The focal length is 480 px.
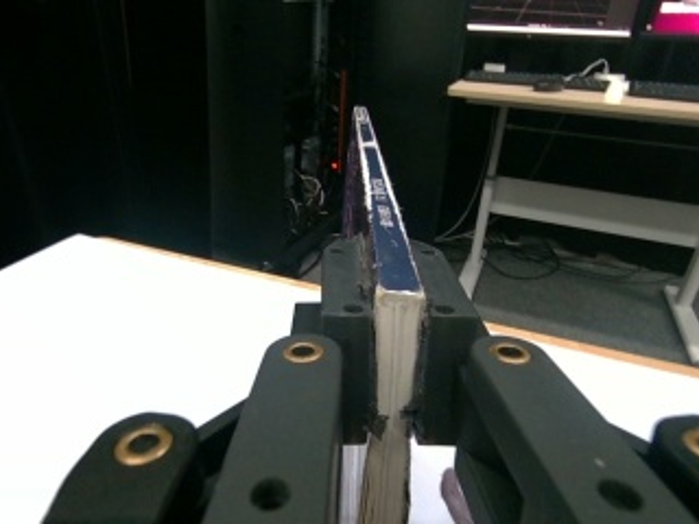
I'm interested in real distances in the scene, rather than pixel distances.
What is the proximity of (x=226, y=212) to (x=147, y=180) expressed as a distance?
28.3cm

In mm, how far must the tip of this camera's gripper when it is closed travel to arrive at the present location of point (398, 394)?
36

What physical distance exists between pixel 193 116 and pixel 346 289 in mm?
1414

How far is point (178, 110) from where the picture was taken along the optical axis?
137.1 cm

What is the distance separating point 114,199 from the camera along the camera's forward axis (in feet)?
4.836

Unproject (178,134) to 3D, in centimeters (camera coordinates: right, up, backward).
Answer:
(-51.4, 38.3, -141.0)

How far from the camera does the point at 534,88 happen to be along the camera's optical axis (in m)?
1.342

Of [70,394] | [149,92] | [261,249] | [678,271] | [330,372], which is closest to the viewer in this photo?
[330,372]

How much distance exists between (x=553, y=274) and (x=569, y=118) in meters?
0.603

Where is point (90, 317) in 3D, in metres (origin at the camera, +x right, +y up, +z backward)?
(-0.269, -0.058, -0.485)

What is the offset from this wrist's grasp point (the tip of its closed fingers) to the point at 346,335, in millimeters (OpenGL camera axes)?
(-7, -6, 34)

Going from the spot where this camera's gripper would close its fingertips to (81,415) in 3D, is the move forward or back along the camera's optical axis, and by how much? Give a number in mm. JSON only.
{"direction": "forward", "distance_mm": 257}

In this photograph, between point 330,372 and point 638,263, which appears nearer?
point 330,372

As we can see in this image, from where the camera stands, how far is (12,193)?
3.982ft

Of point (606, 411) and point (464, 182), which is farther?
point (464, 182)

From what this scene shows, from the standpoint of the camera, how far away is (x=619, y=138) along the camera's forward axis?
159.3 centimetres

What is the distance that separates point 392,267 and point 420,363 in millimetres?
17

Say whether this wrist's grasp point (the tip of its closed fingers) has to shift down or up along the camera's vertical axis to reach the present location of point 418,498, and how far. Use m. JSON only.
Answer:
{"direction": "down", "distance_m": 0.152}

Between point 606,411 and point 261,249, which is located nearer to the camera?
point 606,411

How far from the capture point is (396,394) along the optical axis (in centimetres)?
8.0

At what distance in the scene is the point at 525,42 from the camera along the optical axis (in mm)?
1716

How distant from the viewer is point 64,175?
4.339 ft

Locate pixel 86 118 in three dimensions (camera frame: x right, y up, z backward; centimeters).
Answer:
(-74.9, 40.7, -132.7)

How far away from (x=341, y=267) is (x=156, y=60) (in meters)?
1.457

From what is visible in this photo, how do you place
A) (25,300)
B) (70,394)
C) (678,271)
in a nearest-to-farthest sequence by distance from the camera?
(70,394) < (25,300) < (678,271)

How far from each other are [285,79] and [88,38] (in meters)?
0.549

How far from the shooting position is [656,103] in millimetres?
1213
